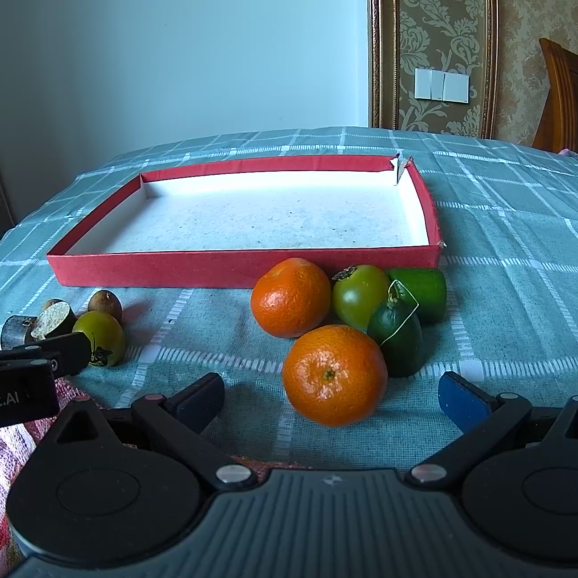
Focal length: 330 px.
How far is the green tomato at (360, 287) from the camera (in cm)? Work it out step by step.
Physical size ≈ 3.4 cm
Edges: (340, 319), (374, 266)
Apparent size = √((374 − 340)² + (319 − 266)²) = 63 px
Distance from the camera = focal length × physical size ÷ apparent size = 330 × 3.4 ÷ 63 = 17.8 cm
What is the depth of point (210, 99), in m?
0.747
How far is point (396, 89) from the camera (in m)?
0.750
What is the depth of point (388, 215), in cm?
29.8
